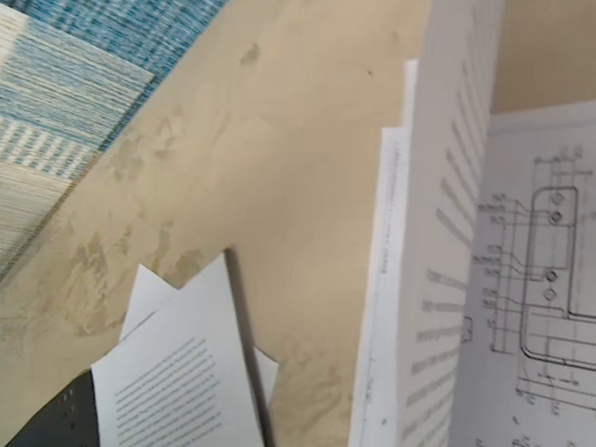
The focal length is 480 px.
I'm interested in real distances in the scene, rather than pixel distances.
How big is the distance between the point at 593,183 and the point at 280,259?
20.2cm

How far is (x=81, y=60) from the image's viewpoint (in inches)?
20.28

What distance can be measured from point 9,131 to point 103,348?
0.799 ft

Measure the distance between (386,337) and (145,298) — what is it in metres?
0.27

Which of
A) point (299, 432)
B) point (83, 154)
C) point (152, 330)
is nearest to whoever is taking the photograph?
point (299, 432)

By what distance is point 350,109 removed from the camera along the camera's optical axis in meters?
0.31

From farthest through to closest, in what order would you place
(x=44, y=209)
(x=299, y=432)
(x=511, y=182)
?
(x=44, y=209), (x=299, y=432), (x=511, y=182)

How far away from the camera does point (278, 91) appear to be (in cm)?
36.4

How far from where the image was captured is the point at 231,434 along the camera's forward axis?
33.7cm

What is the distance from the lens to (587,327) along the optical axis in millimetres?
184

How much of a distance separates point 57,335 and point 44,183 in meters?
0.18

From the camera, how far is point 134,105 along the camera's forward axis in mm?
564

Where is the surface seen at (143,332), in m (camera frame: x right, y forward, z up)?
(-0.125, 0.444, -0.087)

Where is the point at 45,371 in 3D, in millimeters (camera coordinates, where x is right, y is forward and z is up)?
(-274, 607, -156)

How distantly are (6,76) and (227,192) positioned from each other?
274mm

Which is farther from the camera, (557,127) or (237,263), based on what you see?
(237,263)

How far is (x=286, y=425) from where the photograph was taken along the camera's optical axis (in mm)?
308

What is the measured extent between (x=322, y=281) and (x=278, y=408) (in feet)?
0.27

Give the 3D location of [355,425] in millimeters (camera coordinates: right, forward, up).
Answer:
(33, 268, -106)

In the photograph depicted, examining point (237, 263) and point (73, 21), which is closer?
point (237, 263)

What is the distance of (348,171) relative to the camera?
29.9 centimetres

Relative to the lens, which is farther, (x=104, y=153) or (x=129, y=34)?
(x=104, y=153)

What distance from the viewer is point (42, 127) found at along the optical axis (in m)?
0.58
